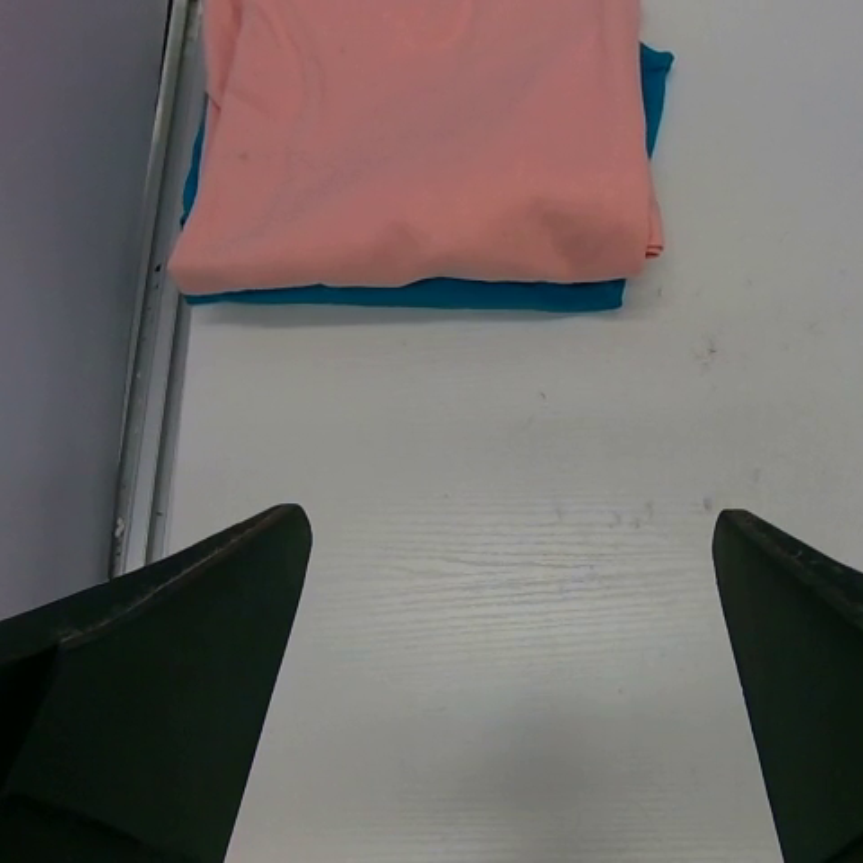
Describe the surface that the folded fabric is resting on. A white, faintly wood-grained surface with some smudges.
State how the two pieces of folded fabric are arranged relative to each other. The salmon-pink folded fabric is on top of the teal-blue one.
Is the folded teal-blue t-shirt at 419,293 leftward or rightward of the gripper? Left
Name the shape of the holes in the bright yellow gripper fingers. The fingers are black, with no visible holes.
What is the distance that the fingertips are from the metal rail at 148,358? 14.0 inches
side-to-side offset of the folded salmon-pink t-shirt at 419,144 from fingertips Left: 2.1 inches
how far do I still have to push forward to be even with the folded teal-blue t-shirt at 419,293 8.5 inches
